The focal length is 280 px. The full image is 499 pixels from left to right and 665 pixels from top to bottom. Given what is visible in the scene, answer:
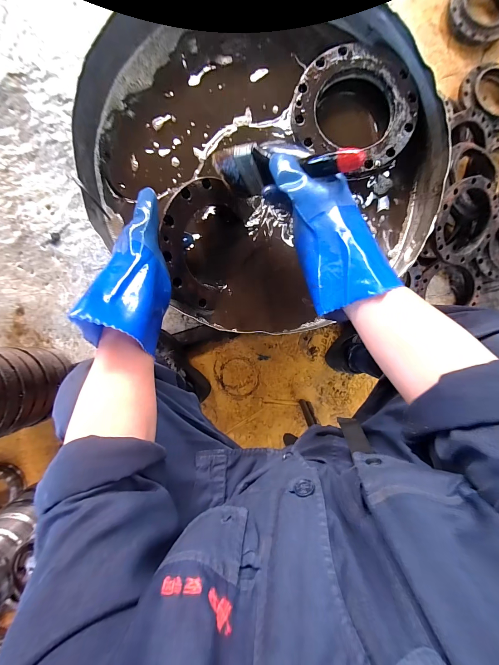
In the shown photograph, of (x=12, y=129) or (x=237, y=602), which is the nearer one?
(x=237, y=602)

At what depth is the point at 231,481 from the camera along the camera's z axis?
15.75 inches

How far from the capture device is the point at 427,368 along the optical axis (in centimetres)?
25.9

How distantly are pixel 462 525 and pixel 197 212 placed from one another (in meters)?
0.495

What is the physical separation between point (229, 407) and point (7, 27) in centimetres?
123.0

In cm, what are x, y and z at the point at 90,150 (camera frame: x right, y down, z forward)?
(-26.1, -30.0, 45.3)

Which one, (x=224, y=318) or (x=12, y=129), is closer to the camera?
(x=224, y=318)

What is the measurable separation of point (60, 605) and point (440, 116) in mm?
715

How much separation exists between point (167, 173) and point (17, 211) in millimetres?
593

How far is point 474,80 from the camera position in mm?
805

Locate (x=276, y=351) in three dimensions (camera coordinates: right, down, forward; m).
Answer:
(0.080, 0.057, 0.816)

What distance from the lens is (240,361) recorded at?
2.676 feet

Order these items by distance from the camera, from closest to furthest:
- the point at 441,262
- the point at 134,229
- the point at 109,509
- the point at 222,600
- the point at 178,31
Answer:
1. the point at 222,600
2. the point at 109,509
3. the point at 134,229
4. the point at 178,31
5. the point at 441,262

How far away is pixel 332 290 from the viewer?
0.314 metres

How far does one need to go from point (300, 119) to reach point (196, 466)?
22.33 inches

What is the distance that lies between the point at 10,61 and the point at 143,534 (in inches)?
46.91

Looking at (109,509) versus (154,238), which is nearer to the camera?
(109,509)

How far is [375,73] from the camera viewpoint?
45.3cm

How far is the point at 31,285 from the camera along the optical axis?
777 millimetres

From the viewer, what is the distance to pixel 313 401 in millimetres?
822

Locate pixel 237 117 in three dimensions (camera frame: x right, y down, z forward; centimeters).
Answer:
(-2.2, -37.3, 47.8)

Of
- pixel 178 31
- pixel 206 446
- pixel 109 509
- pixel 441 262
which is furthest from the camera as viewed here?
pixel 441 262

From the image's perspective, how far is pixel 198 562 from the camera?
21.3 cm
